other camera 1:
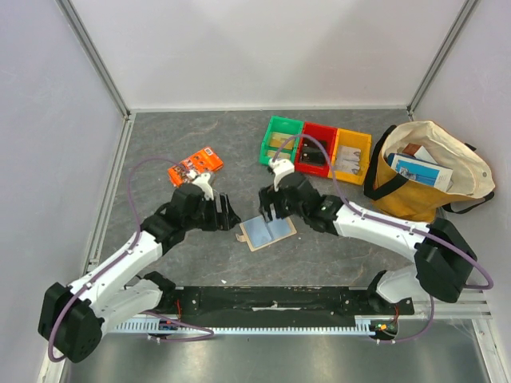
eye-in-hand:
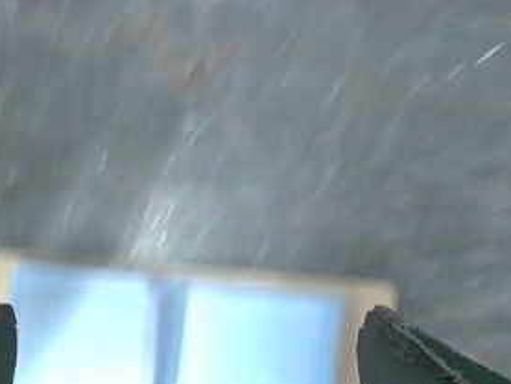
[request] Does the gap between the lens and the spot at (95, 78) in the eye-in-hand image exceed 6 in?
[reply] yes
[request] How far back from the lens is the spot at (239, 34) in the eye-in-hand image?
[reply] 11.3 in
